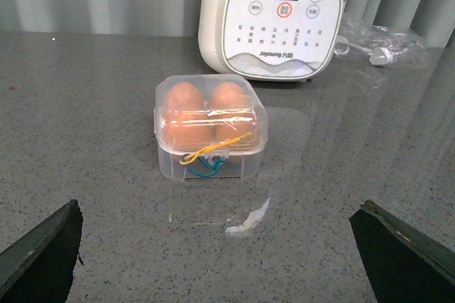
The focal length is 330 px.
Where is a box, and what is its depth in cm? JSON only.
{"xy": [210, 117], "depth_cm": 28.0}
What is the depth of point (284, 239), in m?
0.249
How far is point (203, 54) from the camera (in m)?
0.509
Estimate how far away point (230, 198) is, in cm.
28.7
